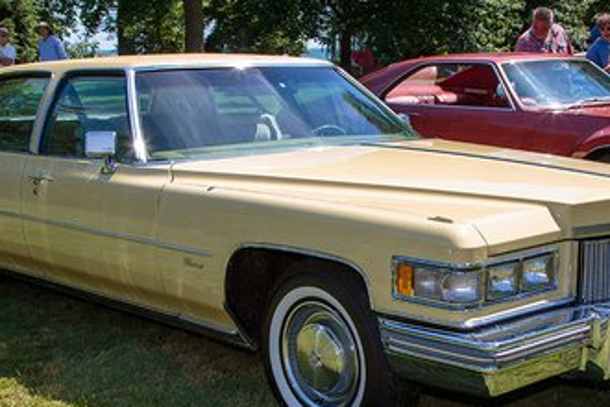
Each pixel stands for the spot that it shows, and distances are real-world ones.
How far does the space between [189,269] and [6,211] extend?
1595 mm

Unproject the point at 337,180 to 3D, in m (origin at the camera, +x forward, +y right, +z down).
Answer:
(4.11, 0.13, -0.09)

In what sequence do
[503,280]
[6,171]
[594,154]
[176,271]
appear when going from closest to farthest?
[503,280] < [176,271] < [6,171] < [594,154]

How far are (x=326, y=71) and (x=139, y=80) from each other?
1.12 m

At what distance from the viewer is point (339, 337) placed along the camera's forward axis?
3.89 meters

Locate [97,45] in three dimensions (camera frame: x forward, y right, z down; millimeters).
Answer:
(41722, -8570, -6502)

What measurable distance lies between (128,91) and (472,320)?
89.0 inches

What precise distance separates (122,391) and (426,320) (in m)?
1.75

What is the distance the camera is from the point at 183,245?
4319 millimetres

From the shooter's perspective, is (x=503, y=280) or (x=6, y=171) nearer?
(x=503, y=280)

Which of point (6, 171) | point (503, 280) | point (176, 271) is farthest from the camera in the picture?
point (6, 171)

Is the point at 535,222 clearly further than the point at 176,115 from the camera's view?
No

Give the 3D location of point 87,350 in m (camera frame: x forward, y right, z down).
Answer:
(5.15, -1.13, 0.76)

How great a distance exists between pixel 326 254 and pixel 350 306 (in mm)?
216

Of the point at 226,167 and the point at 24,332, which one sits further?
the point at 24,332

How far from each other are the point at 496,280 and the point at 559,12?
105ft

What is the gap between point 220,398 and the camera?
14.5ft

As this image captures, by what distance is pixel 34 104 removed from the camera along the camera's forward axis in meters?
5.51

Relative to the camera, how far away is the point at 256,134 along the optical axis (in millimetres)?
4875

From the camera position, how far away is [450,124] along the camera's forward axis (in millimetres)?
7834

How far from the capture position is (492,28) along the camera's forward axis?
3025 centimetres

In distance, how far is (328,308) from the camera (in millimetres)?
3895

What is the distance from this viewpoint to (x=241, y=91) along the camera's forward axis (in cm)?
500
